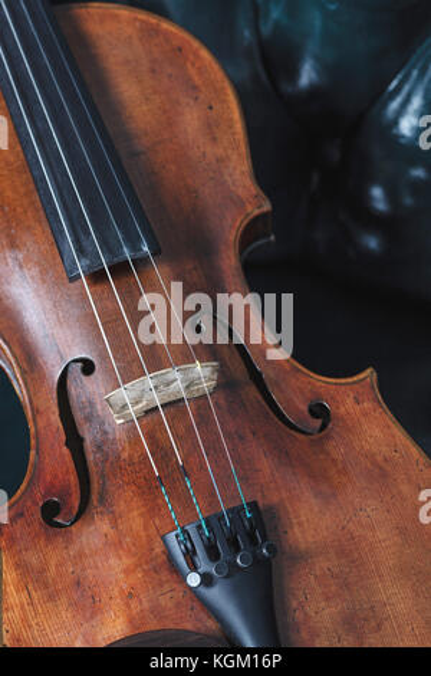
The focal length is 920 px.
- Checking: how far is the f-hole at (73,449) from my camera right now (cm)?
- roughly 40.0cm
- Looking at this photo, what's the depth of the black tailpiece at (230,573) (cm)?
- roughly 36.5cm
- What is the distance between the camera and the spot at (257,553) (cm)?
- roughly 37.1cm
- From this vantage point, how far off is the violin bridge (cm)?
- roughly 40.6cm
